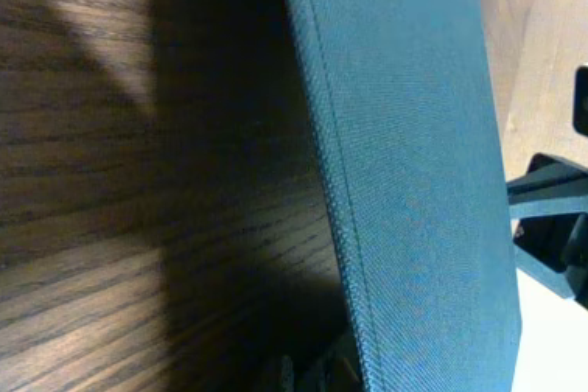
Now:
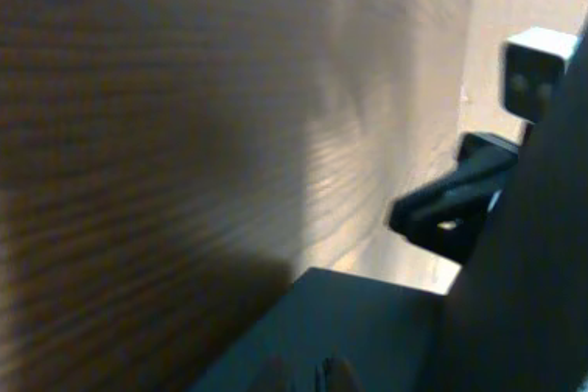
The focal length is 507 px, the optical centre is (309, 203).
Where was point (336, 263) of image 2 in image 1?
hidden
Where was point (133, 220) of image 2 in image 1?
[267, 226]
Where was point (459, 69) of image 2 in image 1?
[509, 95]
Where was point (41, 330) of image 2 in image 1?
[190, 329]
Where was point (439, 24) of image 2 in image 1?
[501, 49]
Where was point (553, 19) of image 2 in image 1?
out of view
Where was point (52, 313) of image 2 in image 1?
[200, 313]
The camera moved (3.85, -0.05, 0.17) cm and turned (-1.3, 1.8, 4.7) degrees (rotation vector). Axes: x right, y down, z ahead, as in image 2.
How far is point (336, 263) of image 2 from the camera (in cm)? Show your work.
Match in image 1: hidden, so can't triangulate
Depth by eye ~ 36.8 cm
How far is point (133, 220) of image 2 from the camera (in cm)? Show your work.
Match in image 1: (267, 226)
Lens distortion: small
With the camera's turn undone = (267, 226) rotated by (1.3, -1.8, -4.7) degrees = (253, 219)
Disparity in x = 253 - 133 = 120 px
Pixels from centre = 253 - 309 = -56 px
Depth = (focal length * move right - pixels from centre * move ahead) / disparity = (507 * 3.85 - (-56) * 0.17) / 120 = (1951.95 - (-9.52)) / 120 = 1961.47 / 120 = 16.3 cm
